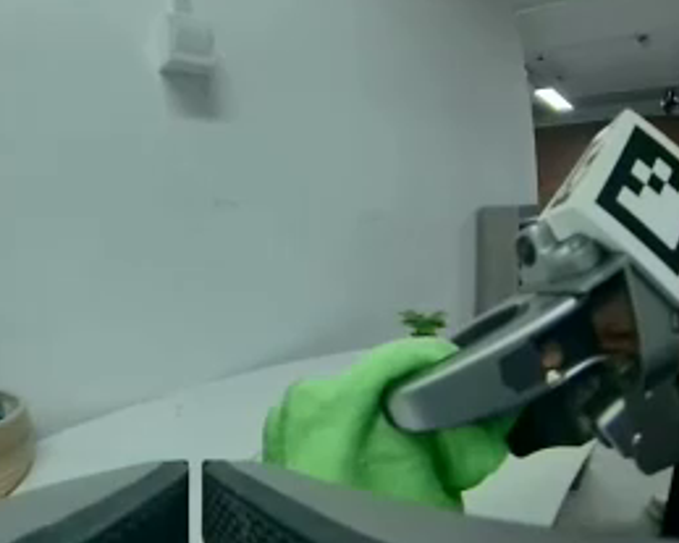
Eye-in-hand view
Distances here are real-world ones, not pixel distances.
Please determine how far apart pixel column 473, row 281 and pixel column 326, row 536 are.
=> roughly 148.6 cm
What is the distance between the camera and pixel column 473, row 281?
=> roughly 147.9 cm
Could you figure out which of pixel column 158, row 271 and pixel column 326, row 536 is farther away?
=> pixel column 158, row 271
